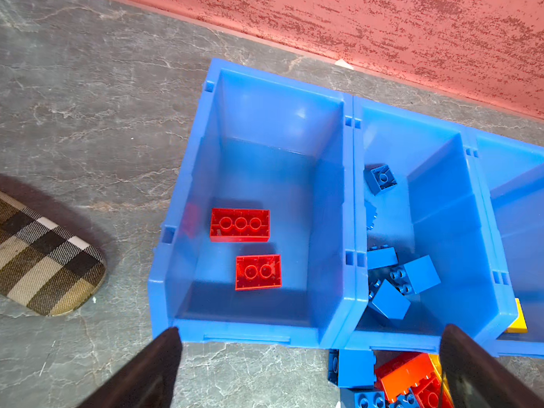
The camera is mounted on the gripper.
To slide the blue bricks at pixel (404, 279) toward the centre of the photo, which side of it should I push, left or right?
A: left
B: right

B

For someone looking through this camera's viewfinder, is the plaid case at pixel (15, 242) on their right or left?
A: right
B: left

B

